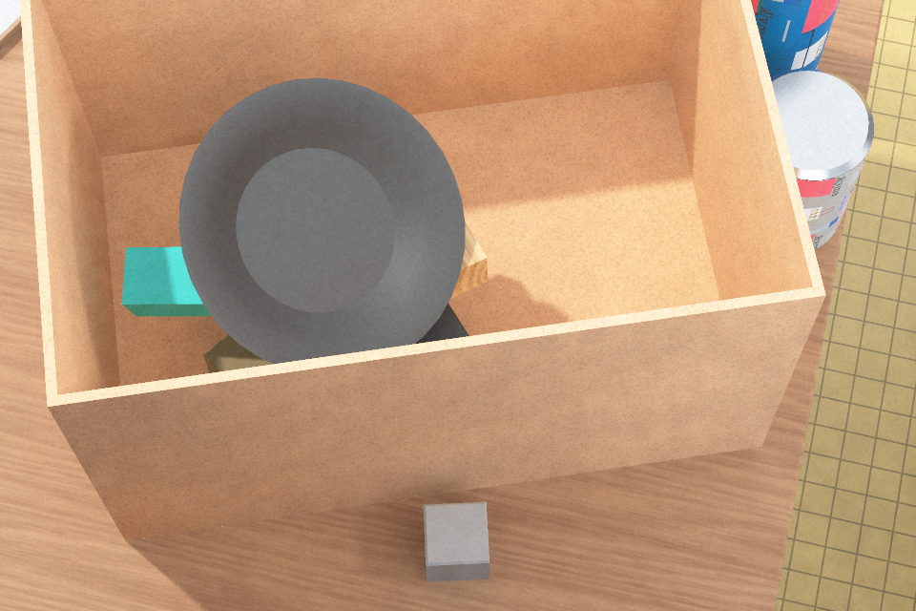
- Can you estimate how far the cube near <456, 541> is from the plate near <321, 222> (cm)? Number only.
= 19.6
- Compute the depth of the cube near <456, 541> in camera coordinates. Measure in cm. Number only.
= 105.1
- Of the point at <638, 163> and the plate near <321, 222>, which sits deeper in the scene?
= point at <638, 163>
